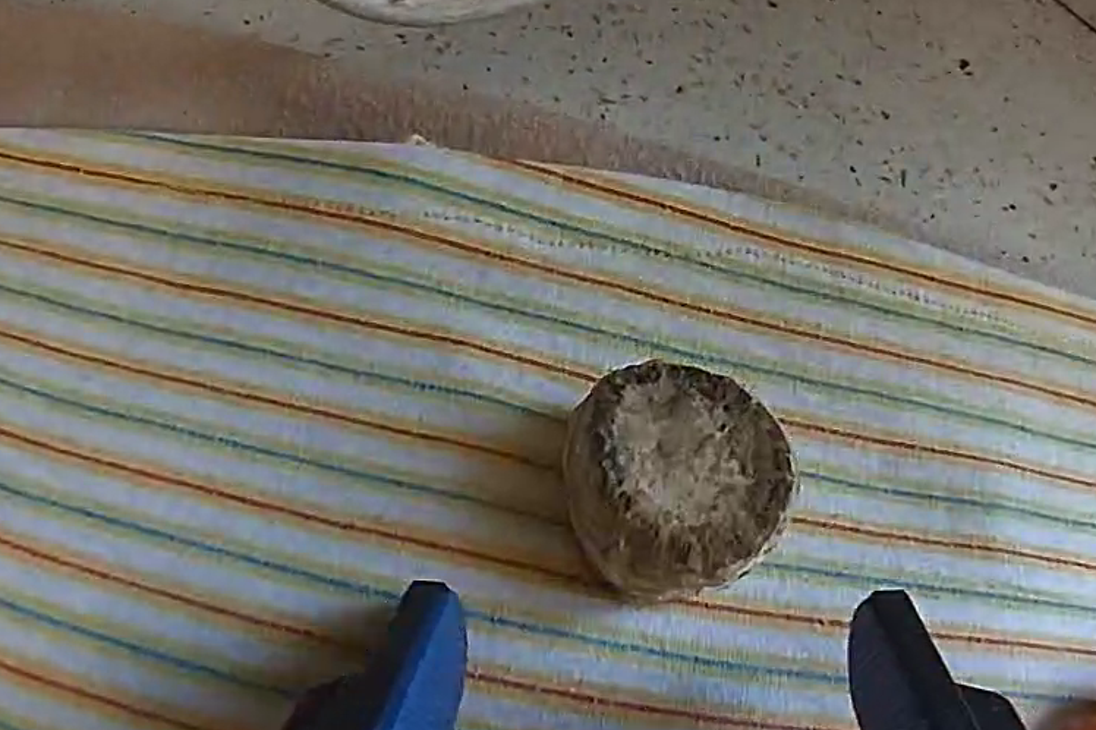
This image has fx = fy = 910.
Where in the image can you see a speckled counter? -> column 939, row 71
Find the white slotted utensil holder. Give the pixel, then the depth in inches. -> I don't see a white slotted utensil holder.
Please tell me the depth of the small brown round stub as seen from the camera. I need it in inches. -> The small brown round stub sits 5.0 inches from the camera.
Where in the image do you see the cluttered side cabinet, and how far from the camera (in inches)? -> This image doesn't seem to have a cluttered side cabinet in it.
